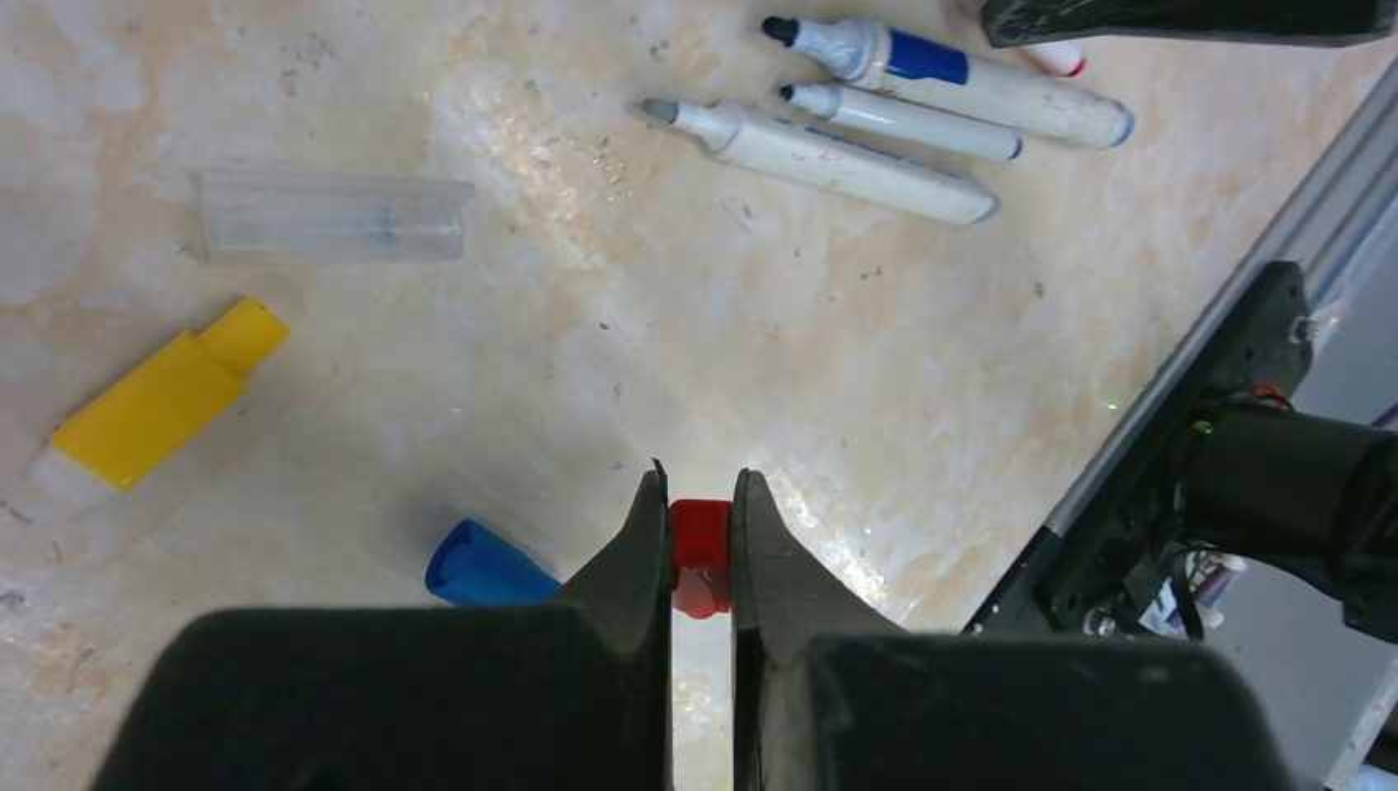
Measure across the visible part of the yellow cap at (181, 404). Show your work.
Actual size ≈ 1.3 cm
Edge pixels: (148, 360), (200, 428)
Size in the image = sqrt((200 - 148)^2 + (428 - 360)^2) = 86 px
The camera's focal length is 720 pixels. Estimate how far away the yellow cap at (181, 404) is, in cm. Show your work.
Depth = focal length * actual size / size in the image = 720 * 1.3 / 86 = 10.9 cm
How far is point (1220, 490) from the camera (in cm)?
27.8
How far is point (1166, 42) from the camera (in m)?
0.245
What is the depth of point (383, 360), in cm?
13.8
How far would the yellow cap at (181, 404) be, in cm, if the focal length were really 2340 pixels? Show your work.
Depth = focal length * actual size / size in the image = 2340 * 1.3 / 86 = 35.4 cm
